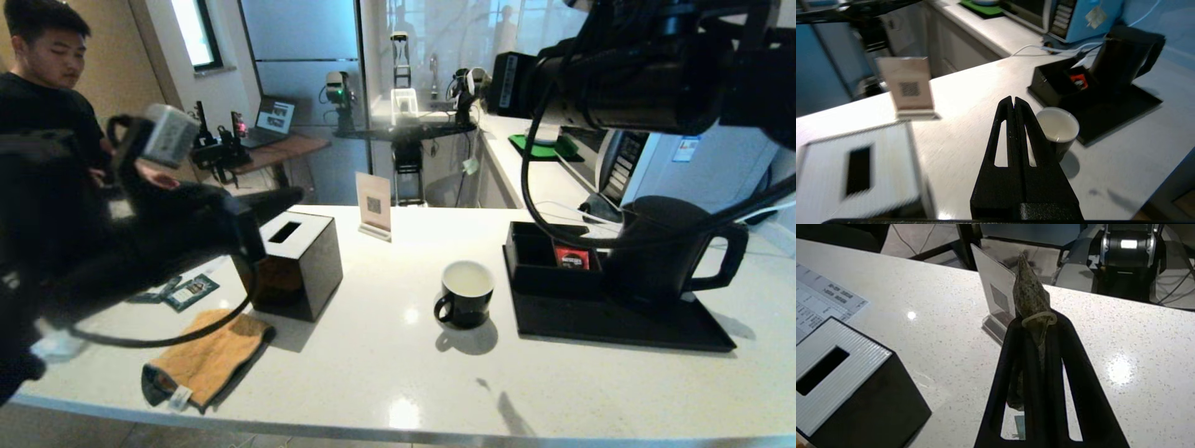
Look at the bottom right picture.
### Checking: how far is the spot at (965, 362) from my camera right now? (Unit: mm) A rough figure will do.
616 mm

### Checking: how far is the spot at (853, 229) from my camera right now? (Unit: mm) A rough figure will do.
1331 mm

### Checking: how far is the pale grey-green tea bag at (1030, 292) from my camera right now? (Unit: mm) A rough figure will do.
132 mm

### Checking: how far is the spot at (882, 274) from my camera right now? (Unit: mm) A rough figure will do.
826 mm

